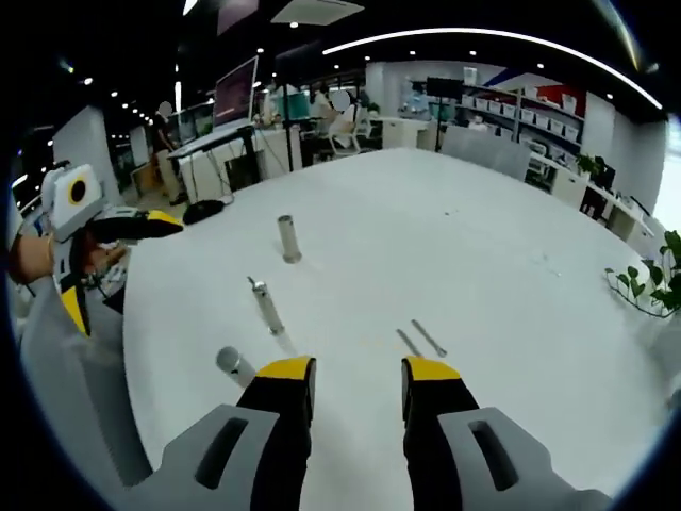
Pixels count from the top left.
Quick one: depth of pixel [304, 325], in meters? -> 0.225
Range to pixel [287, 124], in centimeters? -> 161.6
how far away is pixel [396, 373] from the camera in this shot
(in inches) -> 7.1
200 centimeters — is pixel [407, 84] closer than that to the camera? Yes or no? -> No.
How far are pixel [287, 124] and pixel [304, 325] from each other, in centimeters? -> 191.7
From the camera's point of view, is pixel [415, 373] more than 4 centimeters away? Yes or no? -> Yes.
